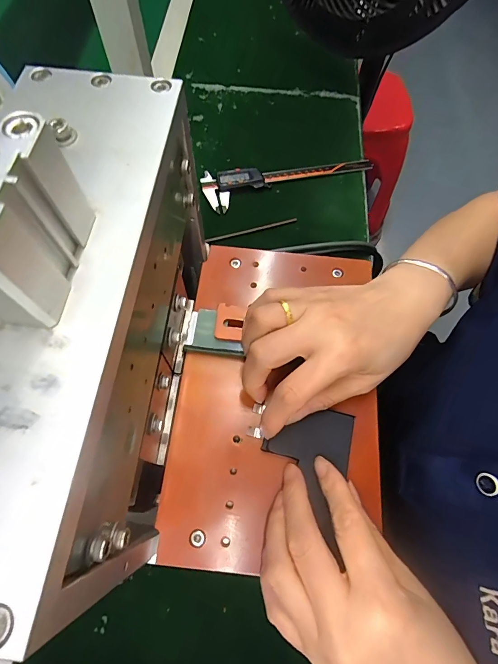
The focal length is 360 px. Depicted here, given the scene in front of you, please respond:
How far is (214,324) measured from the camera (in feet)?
0.854

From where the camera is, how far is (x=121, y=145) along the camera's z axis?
15.7cm

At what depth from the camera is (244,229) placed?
0.447 meters

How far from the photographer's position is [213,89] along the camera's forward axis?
544mm

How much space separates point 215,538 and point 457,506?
142mm

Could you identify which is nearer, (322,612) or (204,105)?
(322,612)

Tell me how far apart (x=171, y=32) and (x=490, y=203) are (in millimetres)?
900

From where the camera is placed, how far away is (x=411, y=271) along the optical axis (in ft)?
0.846

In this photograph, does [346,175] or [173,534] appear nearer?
[173,534]

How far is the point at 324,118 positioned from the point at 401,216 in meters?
2.170

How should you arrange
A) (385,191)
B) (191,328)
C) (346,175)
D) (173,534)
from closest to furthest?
(173,534) < (191,328) < (346,175) < (385,191)

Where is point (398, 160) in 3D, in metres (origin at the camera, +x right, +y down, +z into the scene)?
(0.442, -0.508, 1.050)

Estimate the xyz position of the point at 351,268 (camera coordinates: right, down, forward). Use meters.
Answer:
(0.085, -0.052, 0.295)

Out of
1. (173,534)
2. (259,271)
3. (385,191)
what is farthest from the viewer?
(385,191)

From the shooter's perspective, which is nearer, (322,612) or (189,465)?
(322,612)

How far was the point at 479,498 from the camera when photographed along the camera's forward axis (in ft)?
0.636

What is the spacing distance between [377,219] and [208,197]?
985 mm

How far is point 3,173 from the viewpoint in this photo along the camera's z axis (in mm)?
95

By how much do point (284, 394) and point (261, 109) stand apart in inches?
19.24

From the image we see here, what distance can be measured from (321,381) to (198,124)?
1.538 ft

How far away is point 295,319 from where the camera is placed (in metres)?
0.216

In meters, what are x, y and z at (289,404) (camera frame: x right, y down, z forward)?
(0.024, 0.042, 0.209)

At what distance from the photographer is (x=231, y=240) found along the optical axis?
0.429 metres
